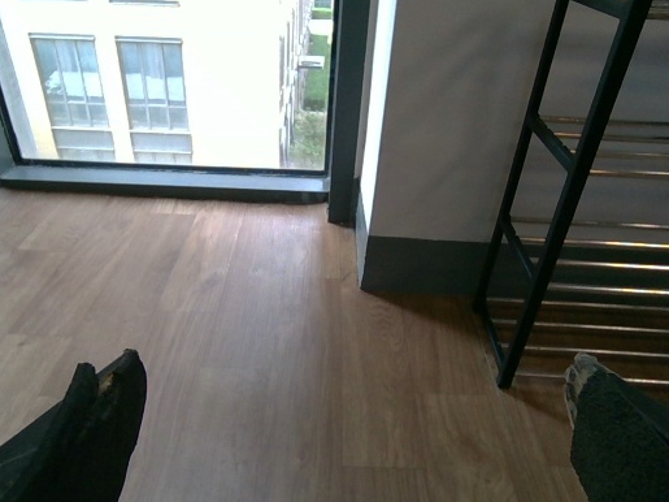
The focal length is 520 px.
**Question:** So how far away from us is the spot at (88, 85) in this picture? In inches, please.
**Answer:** 49.1

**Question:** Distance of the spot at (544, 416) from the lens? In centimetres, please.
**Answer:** 73.2

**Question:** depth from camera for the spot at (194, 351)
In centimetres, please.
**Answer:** 79.5

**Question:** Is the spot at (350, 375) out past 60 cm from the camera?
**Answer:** Yes.

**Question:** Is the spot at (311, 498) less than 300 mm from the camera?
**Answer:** No.

